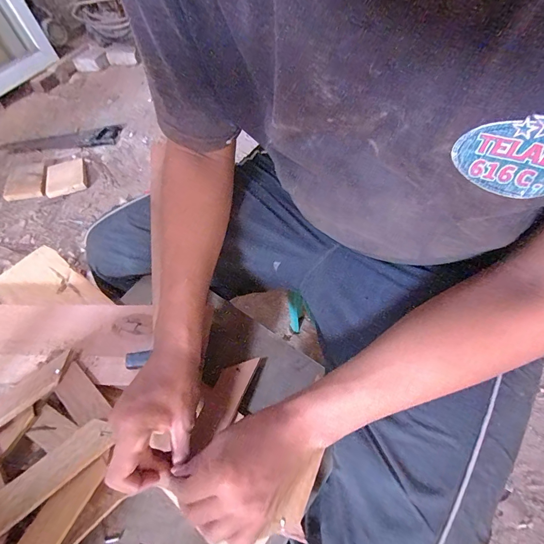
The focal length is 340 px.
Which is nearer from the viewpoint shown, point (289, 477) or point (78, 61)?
point (289, 477)

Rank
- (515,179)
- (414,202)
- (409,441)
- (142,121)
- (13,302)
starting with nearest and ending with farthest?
(515,179) → (414,202) → (409,441) → (13,302) → (142,121)

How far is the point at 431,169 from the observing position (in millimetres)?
235

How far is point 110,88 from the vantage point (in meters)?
1.88

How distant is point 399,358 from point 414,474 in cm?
10.5

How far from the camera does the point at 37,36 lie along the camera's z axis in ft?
6.18

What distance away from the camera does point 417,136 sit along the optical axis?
22.9 cm

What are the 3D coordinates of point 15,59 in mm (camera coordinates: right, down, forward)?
(-1392, -1152, 1820)

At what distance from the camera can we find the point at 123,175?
57.78 inches

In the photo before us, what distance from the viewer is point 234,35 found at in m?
0.25

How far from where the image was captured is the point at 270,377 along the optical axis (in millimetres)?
445

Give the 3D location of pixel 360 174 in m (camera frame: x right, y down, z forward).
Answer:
(0.078, -0.085, 0.293)

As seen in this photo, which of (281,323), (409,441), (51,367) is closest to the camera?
(409,441)

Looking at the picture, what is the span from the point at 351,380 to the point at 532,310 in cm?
15.4

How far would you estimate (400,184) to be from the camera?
0.28 m

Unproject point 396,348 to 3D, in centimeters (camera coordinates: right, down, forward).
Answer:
(11.3, 6.9, 30.3)

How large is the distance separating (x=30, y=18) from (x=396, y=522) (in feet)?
8.69

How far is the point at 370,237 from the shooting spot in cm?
32.4

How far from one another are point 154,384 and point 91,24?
2295 millimetres

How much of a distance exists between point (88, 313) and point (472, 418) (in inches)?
19.20

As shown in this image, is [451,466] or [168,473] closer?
[451,466]

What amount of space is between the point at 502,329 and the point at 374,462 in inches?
6.48

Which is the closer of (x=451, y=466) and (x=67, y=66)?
(x=451, y=466)
